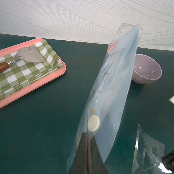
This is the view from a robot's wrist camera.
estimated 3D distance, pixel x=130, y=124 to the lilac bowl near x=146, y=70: 20.5 centimetres
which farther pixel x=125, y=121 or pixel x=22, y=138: pixel x=125, y=121
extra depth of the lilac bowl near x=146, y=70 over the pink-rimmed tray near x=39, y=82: 4.9 centimetres
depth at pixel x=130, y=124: 29.6 centimetres
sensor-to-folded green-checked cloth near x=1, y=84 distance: 29.4 centimetres
